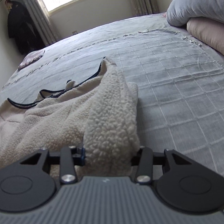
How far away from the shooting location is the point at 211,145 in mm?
191

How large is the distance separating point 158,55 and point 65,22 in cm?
219.2

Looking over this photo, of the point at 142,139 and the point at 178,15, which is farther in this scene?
the point at 178,15

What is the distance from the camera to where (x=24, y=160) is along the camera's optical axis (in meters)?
0.064

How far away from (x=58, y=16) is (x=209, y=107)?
2.523m

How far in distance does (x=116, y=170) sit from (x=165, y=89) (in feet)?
0.944

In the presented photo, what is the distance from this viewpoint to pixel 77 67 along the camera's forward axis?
55.4 cm

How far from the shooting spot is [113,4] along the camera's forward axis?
1634 millimetres

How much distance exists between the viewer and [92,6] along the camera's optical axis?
64.77 inches

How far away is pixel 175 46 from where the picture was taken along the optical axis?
462 mm

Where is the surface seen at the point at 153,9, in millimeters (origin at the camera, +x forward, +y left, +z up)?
(1623, -772, 1800)

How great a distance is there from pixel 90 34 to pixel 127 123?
3.788 feet

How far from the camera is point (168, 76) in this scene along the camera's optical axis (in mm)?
351

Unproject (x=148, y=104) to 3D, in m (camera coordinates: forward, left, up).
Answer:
(0.304, -0.089, 0.017)

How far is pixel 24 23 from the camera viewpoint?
1.373 m

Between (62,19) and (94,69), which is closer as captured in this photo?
(94,69)

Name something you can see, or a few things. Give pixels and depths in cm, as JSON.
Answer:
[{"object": "bedspread", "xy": [172, 86], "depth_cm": 32.1}]

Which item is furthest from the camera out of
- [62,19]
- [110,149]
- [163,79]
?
[62,19]
